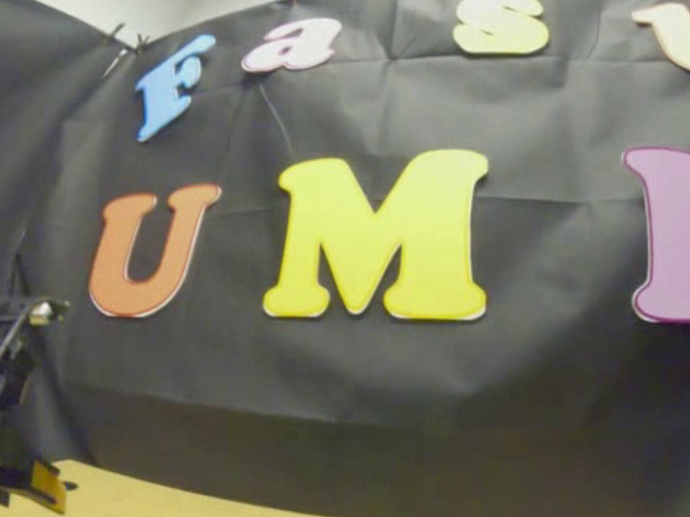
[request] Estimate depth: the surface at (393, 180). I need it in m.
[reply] approx. 0.769 meters
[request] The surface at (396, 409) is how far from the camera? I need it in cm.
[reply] approx. 61.0 centimeters
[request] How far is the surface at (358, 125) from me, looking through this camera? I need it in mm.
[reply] approx. 845 millimeters
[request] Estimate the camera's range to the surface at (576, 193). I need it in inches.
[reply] approx. 25.1 inches
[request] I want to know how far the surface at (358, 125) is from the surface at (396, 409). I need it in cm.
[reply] approx. 57.8 centimeters
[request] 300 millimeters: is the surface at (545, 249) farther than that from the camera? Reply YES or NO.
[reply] YES
